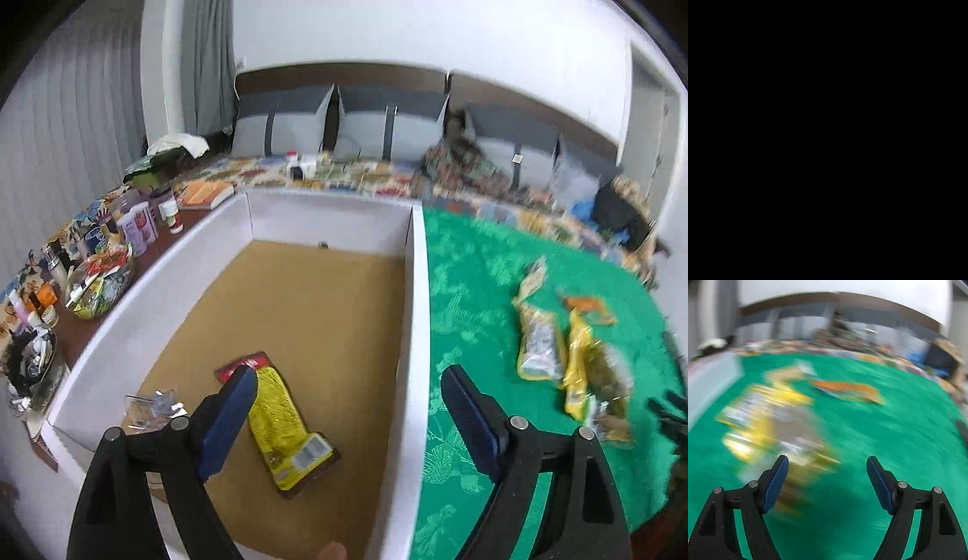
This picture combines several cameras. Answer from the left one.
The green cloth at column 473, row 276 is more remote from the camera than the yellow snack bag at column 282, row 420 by 7.7in.
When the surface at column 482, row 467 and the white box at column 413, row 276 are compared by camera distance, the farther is the white box at column 413, row 276.
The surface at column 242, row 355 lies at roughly 11.4in from the camera.
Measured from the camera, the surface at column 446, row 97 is 40.8in away.
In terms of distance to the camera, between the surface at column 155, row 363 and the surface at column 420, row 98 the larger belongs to the surface at column 420, row 98.
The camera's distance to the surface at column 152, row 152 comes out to 38.8in.
